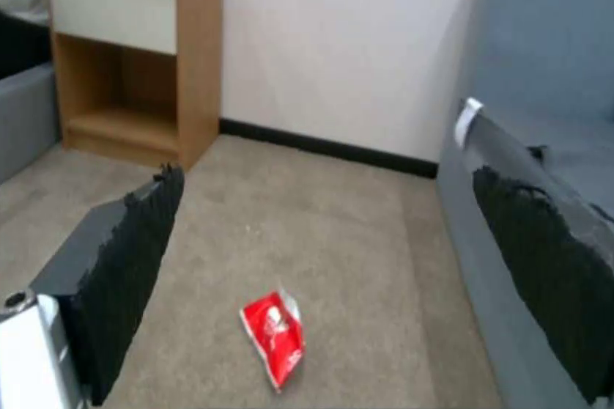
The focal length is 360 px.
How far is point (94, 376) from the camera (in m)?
0.081
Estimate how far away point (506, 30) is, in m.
0.994
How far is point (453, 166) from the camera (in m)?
1.008
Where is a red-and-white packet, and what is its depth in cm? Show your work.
Position in the image: (270, 319)
Edges: (262, 298), (295, 366)
Size in pixels = √((295 - 262)² + (366 - 298)²) = 76 px
True size ≈ 14.2 cm
Distance = focal length × true size / size in pixels = 360 × 14.2 / 76 = 67.3 cm
